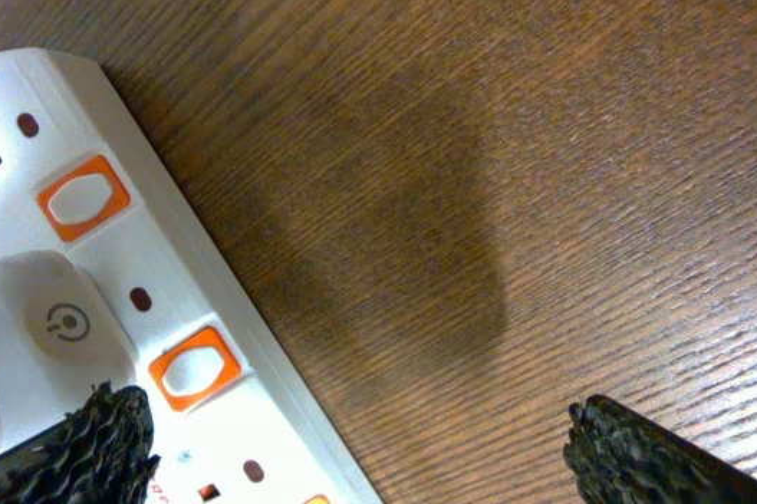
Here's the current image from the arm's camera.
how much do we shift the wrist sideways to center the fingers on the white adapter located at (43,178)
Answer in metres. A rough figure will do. 0.09 metres to the left.
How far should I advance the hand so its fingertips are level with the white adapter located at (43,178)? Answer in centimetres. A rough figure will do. Approximately 5 centimetres.
